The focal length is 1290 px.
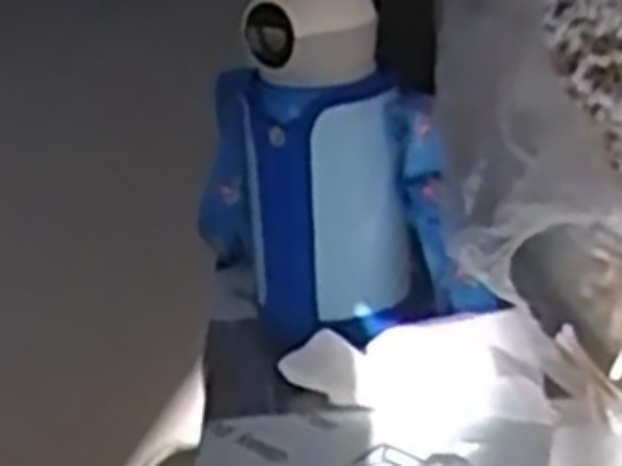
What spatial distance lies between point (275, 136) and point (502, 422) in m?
0.196

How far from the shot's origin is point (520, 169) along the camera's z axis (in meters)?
0.631

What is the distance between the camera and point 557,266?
27.45 inches

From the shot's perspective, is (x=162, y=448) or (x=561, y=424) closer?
(x=561, y=424)

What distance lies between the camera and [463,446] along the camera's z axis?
2.097ft

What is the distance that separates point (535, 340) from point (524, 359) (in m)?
0.011

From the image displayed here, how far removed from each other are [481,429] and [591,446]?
0.056 m

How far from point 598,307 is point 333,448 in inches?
6.50

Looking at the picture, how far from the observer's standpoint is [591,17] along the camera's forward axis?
2.279 feet

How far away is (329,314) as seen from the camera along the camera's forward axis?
0.751 meters

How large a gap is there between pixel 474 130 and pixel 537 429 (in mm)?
160

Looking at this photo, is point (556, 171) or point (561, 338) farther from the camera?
point (561, 338)

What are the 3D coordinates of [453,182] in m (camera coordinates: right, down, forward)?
(0.077, -0.027, 0.699)

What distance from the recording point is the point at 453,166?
698 mm

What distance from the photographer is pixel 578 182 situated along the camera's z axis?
56.9 centimetres

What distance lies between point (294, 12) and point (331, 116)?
0.060 meters

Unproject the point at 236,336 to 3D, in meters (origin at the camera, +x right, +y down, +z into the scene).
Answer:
(-0.045, 0.063, 0.776)

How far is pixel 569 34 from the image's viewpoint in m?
0.709

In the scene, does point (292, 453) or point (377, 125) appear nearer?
point (292, 453)

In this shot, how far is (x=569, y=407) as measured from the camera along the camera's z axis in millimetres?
643

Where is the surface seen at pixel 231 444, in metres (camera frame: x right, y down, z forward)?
(-0.041, 0.108, 0.661)

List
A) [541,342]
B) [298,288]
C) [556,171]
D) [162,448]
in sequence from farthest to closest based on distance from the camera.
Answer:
[162,448] → [298,288] → [541,342] → [556,171]

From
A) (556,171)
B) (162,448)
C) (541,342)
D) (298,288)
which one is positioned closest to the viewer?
(556,171)
